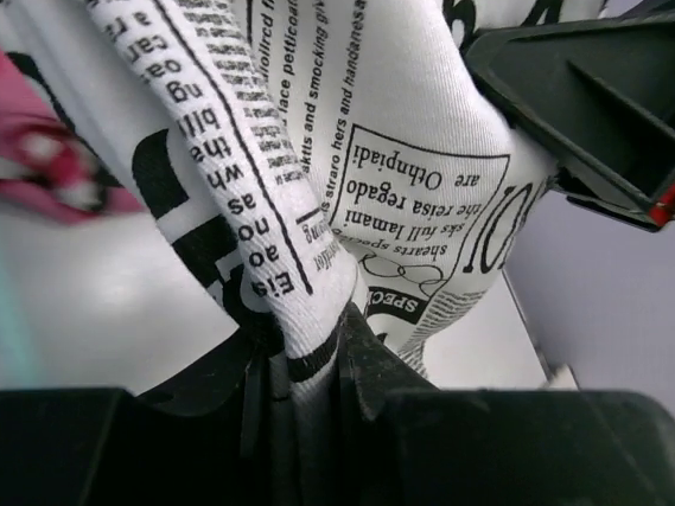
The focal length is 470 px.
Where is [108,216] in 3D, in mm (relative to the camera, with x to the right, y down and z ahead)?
(-181, -29, 362)

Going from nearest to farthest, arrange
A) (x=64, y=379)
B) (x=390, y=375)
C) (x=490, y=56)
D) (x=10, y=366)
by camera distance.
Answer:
(x=390, y=375) < (x=490, y=56) < (x=10, y=366) < (x=64, y=379)

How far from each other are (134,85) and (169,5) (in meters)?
0.017

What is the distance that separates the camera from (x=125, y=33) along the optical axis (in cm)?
8.5

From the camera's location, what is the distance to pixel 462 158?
0.466ft

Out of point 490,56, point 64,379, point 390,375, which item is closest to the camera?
point 390,375

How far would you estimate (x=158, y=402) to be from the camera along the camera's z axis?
69 millimetres

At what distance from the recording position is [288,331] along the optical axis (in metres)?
0.095

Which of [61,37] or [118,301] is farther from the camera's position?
[118,301]

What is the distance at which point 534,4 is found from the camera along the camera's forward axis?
0.145m

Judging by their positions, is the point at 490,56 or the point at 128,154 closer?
the point at 128,154

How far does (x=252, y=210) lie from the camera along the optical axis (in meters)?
0.092

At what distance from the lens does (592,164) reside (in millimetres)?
152

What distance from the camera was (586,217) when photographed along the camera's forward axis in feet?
2.134

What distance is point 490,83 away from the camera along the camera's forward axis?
0.144 metres

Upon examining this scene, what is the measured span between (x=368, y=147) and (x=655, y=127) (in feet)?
0.313

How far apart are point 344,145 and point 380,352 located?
0.067 metres

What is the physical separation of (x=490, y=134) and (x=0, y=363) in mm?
226

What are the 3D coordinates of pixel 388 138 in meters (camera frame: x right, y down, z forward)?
(0.015, -0.034, 0.139)

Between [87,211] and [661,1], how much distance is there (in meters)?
0.354

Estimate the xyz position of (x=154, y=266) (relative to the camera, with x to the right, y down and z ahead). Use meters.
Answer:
(-0.150, 0.011, 0.376)

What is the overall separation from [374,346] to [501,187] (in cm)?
8.1

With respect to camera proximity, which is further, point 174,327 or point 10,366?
point 174,327
